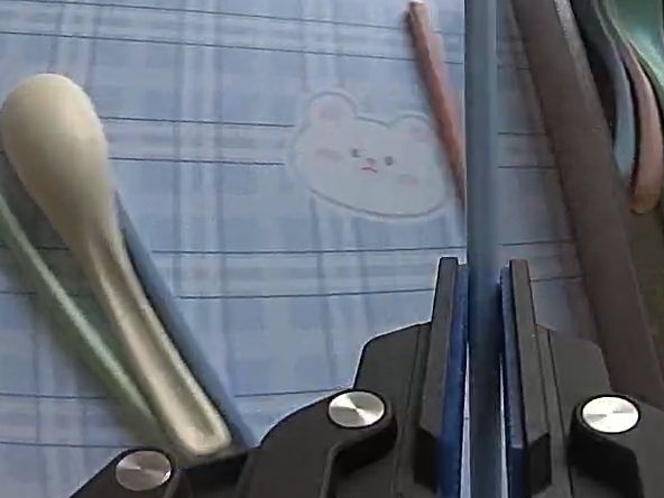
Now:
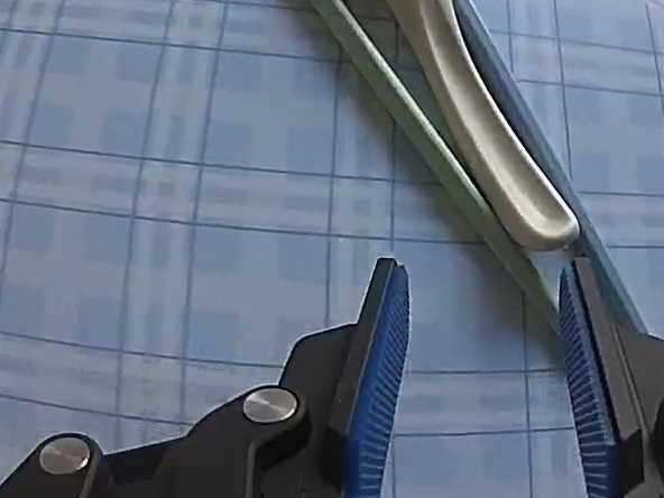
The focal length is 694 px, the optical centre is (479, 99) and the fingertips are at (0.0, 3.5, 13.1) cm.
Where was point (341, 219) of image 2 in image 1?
[47, 432]
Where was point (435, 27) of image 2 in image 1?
[103, 260]
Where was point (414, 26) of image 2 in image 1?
[86, 260]
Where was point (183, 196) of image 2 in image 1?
out of view
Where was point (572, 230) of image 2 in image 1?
[221, 443]
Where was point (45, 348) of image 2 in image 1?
out of view
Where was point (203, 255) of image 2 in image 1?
out of view
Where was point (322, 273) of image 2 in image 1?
[38, 474]
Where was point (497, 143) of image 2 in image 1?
[160, 365]
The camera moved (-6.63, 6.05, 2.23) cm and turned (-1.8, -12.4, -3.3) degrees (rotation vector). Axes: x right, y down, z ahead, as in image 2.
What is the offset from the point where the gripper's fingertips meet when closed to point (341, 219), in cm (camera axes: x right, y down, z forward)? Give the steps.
Same point in image 1: (47, 432)
Lens distortion: too large to triangulate
Depth ≈ 17.4 cm
Right of the camera = (x − centre x) × depth ÷ focal length = (341 − 479) × 17.4 ÷ 694 = -3.5 cm
Down from the camera = (y − centre y) × depth ÷ focal length = (219 − 99) × 17.4 ÷ 694 = 3.0 cm
Offset = (right, down, depth) − fingertips = (-3.5, 3.0, 17.4) − (0.0, 3.5, 13.1) = (-3.5, -0.5, 4.3) cm
Between the fingers? no
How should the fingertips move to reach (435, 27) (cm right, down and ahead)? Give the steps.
Same point in image 1: (103, 260)
Lens distortion: too large to triangulate
Depth ≈ 19.7 cm
Right of the camera = (x − centre x) × depth ÷ focal length = (435 − 479) × 19.7 ÷ 694 = -1.2 cm
Down from the camera = (y − centre y) × depth ÷ focal length = (27 − 99) × 19.7 ÷ 694 = -2.0 cm
Offset = (right, down, depth) − fingertips = (-1.2, -2.0, 19.7) − (0.0, 3.5, 13.1) = (-1.2, -5.5, 6.6) cm
Between the fingers? no
